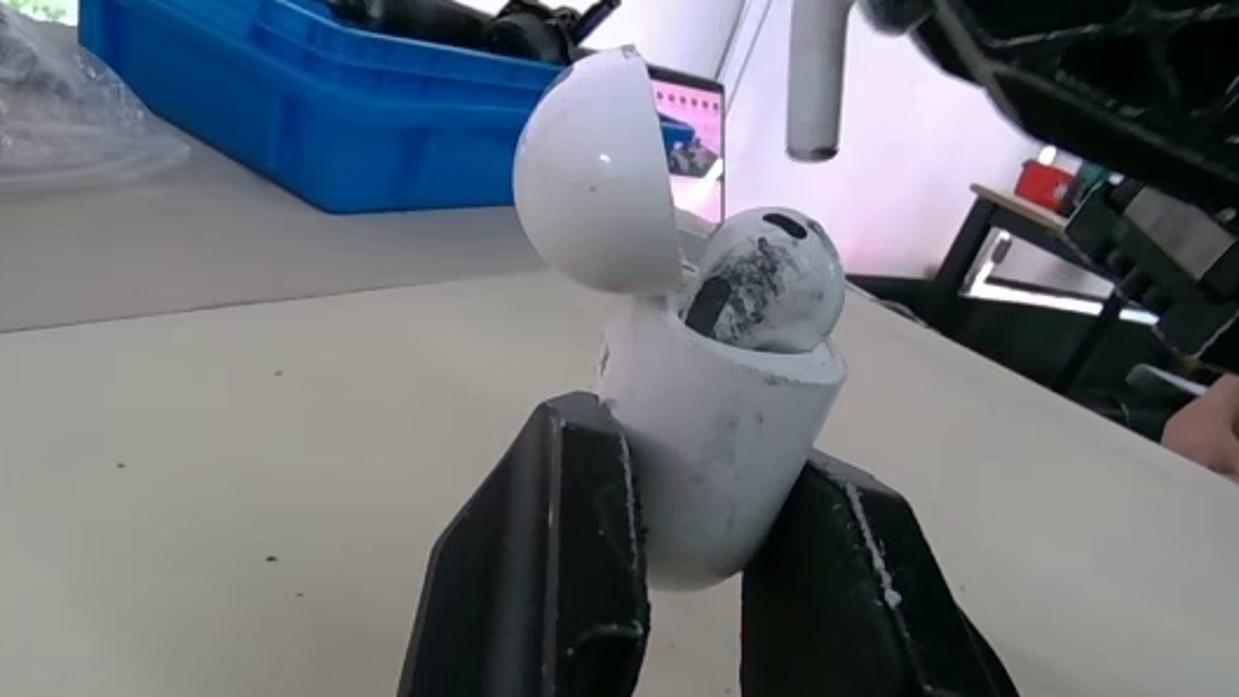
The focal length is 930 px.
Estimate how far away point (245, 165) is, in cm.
47.3
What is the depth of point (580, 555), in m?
0.065
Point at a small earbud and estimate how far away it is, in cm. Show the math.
Position in the image: (768, 292)
Endpoints: (705, 254), (838, 312)
Span in the image = √((838 - 705)² + (312 - 254)²) = 145 px
Real span ≈ 1.2 cm
Distance = focal length · real span / span in the image = 930 · 1.2 / 145 = 7.7 cm
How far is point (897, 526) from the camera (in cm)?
7.2
